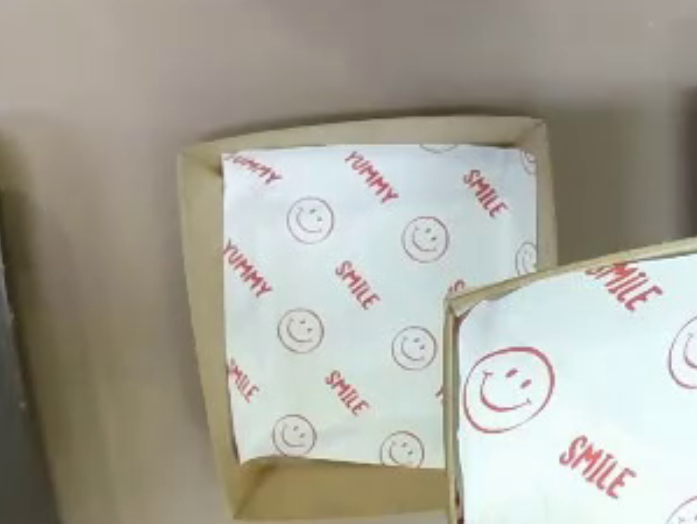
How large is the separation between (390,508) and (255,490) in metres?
0.055

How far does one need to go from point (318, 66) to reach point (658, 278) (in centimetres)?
20.4

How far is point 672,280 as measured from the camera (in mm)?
141

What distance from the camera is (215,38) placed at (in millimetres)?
317

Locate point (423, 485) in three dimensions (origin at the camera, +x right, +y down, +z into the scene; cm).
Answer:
(2.9, 8.9, 32.9)

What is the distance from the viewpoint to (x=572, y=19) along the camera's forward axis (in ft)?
1.010

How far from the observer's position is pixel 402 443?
1.100 feet

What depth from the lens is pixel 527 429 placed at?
0.445 ft

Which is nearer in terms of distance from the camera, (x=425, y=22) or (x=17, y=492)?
(x=425, y=22)

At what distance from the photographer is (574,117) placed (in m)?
0.314

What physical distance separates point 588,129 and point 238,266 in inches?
5.70

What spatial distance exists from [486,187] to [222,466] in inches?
5.82

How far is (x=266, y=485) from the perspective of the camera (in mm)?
331

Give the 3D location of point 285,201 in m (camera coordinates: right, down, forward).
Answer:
(-0.024, -0.023, 0.322)

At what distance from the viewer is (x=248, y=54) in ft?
1.043

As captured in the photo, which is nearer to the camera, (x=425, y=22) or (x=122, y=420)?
(x=425, y=22)

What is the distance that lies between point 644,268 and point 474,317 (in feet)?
0.109

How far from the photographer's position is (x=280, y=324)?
331mm

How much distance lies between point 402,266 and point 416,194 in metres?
0.028

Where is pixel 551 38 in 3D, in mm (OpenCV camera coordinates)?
(75, -87, 309)
